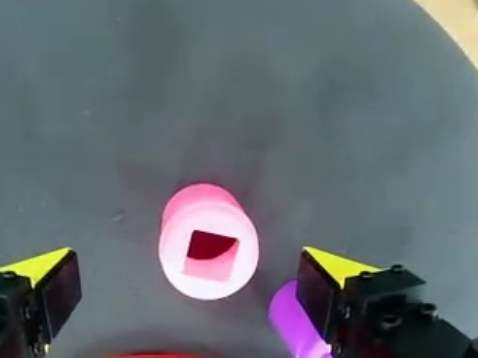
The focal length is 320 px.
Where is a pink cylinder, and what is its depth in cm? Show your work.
Location: (210, 239)
Edge pixels: (160, 242), (258, 242)
Size in the image = 258 − 160 = 98 px
Physical size ≈ 3.3 cm
Depth = focal length × physical size / size in the image = 320 × 3.3 / 98 = 10.8 cm
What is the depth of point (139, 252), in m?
0.15
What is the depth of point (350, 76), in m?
0.16
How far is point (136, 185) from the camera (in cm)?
15.4
